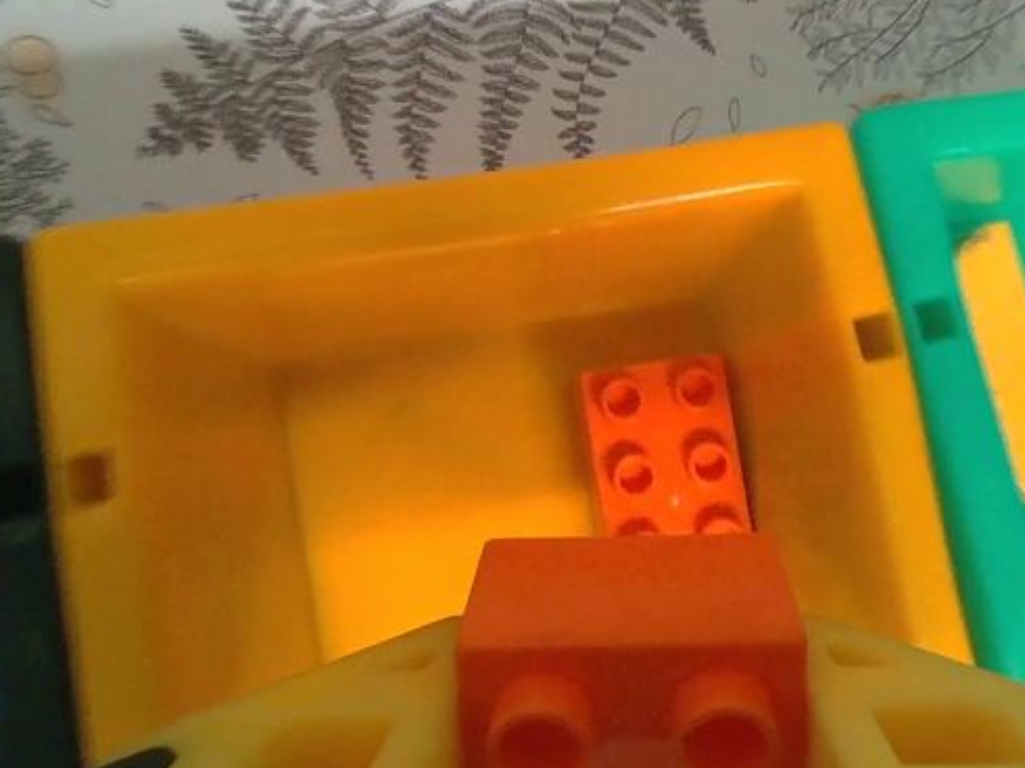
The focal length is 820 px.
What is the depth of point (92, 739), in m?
0.101
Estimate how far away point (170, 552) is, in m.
0.115
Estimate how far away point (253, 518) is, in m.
0.151
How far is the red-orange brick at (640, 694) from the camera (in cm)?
7.5
